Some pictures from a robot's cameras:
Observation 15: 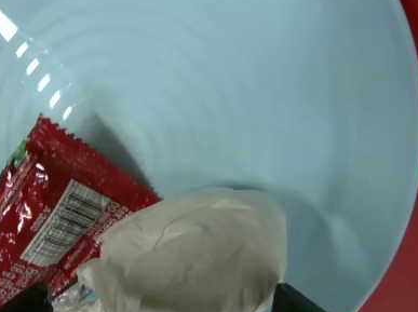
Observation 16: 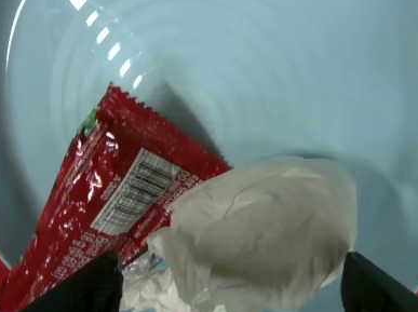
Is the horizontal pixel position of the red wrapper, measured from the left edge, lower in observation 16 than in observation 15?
no

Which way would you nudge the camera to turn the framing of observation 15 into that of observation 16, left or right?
left

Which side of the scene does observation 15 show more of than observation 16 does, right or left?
right

